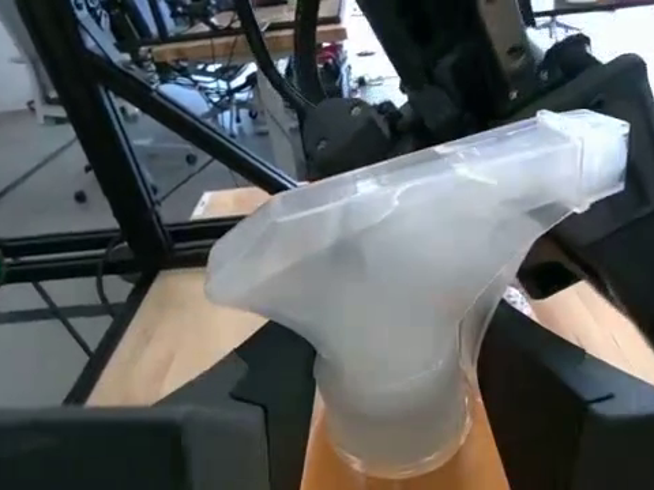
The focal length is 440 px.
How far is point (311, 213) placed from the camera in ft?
0.239

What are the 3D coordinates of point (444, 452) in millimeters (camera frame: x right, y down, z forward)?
(27, 47, 98)

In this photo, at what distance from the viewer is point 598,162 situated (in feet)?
0.254

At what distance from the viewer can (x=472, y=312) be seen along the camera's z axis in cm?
8.3

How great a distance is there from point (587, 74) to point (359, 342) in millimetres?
101

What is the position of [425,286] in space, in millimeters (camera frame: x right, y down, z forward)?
(17, 7, 76)

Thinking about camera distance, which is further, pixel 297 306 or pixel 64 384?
pixel 64 384

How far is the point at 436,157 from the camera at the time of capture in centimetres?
7.5

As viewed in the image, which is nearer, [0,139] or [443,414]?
[443,414]

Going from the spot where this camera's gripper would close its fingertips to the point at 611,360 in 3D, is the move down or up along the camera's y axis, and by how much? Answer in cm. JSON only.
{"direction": "down", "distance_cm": 7.2}

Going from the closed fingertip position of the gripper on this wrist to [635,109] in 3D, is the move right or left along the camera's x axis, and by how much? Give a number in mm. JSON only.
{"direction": "right", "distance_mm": 64}

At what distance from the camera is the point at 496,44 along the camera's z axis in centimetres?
12.0

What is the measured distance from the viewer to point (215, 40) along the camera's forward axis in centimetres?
189.6

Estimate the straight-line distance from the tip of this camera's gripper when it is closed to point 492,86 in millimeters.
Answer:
75

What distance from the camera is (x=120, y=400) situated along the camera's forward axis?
0.374 m

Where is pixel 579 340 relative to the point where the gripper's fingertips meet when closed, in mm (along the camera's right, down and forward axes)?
(189, 61, 240)

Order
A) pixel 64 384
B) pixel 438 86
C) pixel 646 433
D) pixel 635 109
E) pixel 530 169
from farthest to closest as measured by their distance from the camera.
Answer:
pixel 64 384 → pixel 438 86 → pixel 635 109 → pixel 530 169 → pixel 646 433

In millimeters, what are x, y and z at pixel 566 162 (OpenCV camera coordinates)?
(42, -14, 74)

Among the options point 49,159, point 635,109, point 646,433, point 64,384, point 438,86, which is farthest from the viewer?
point 49,159

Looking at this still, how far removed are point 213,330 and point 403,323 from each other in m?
0.373

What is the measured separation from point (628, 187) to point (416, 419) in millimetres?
84

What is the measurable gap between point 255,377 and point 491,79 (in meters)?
0.110

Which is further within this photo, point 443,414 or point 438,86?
point 438,86

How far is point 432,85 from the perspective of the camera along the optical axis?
0.142m

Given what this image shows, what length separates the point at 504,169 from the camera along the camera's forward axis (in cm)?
7.2

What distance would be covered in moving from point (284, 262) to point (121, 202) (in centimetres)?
44.5

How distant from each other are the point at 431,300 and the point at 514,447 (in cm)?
3.2
